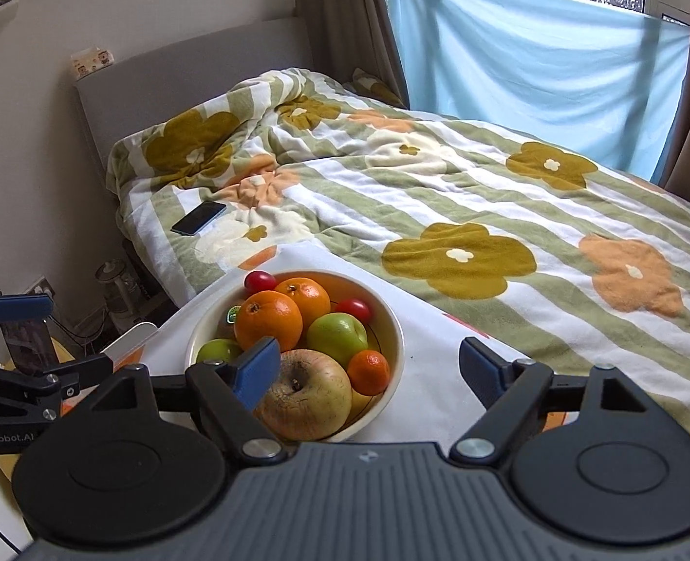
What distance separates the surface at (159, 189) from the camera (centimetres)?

93.0cm

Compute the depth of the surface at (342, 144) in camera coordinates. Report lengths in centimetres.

108.0cm

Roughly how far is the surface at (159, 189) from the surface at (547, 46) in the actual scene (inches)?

57.7in

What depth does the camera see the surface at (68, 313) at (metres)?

1.132m

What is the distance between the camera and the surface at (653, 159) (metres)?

0.988m

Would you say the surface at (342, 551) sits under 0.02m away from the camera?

No

